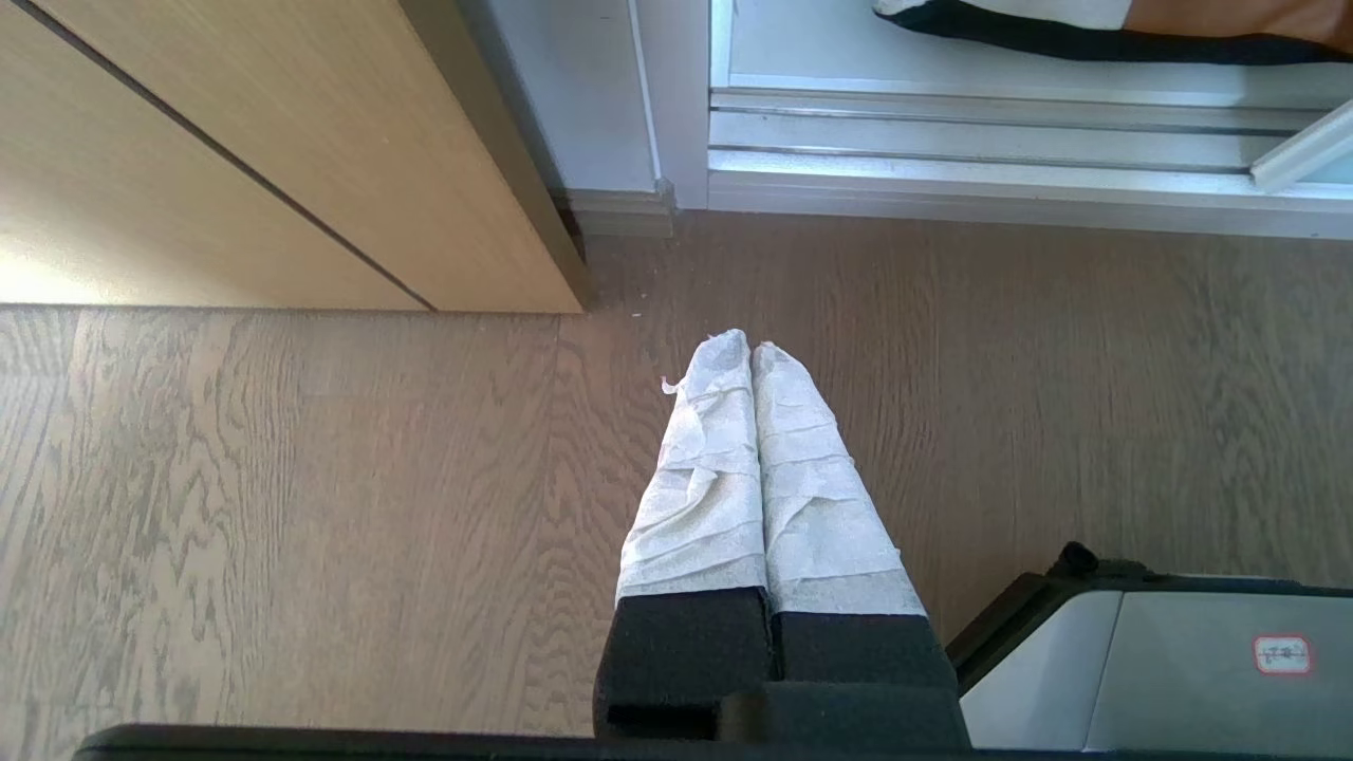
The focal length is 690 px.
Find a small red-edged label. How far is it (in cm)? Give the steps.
Pixel: (1280, 648)
Edge pixels: (1254, 654), (1311, 654)
Apparent size = 1311 - 1254 = 57 px
True size: about 3.4 cm
Distance = focal length * true size / apparent size = 690 * 3.4 / 57 = 41.2 cm
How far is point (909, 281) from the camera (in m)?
0.737
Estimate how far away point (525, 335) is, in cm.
73.3
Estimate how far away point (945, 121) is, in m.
0.692
